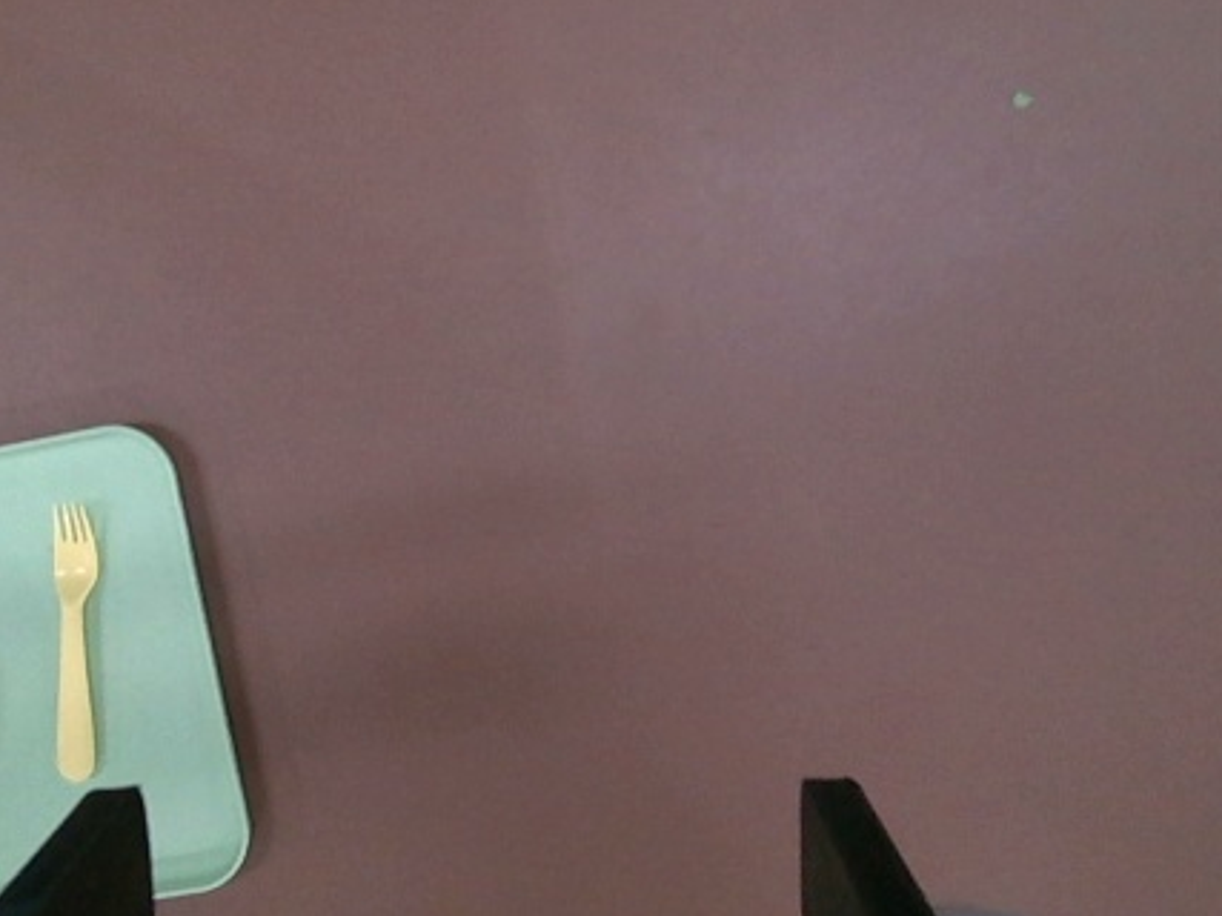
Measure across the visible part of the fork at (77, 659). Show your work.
Physical span ~ 15.7 cm
Endpoints: (77, 505), (77, 780)
Span in pixels = 780 - 505 = 275 px
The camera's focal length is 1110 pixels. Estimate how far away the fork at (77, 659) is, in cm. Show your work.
Depth = focal length * physical span / span in pixels = 1110 * 15.7 / 275 = 63.4 cm
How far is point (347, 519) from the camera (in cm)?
60.7
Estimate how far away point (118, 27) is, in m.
0.597
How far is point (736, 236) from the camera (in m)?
0.580
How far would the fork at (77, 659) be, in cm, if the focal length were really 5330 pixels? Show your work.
Depth = focal length * physical span / span in pixels = 5330 * 15.7 / 275 = 304.3 cm
